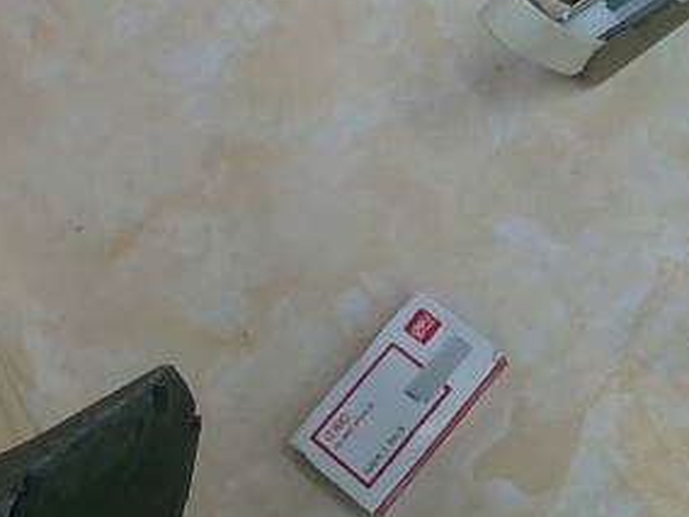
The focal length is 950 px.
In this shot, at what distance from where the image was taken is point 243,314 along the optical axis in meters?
0.35

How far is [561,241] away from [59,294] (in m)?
0.18

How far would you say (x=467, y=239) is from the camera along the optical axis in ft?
1.12

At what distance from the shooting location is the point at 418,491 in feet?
1.03

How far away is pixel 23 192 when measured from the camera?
14.91 inches

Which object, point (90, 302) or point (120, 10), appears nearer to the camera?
point (90, 302)

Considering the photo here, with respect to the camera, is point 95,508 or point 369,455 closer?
point 95,508

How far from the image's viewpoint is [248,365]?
1.116 ft

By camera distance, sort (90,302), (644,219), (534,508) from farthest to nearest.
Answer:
(90,302)
(644,219)
(534,508)

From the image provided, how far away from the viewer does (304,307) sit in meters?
0.34

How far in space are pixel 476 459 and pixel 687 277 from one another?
9.7 cm

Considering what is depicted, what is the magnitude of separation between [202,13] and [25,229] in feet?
0.36

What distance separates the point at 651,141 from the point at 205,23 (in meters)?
0.18

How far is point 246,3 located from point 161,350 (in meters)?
0.14

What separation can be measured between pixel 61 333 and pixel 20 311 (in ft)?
0.06

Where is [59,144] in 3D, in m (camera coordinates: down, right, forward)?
(-0.044, -0.109, 0.383)

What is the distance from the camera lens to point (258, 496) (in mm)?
325

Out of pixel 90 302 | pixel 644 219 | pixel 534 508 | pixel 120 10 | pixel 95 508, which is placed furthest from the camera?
pixel 120 10

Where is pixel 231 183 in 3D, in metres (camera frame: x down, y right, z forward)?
(-0.028, -0.041, 0.364)

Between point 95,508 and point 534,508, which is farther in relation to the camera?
point 534,508

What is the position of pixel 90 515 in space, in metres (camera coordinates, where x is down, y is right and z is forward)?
(0.030, -0.029, 0.114)

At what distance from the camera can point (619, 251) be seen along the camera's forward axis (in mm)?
328

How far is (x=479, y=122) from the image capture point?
13.93 inches
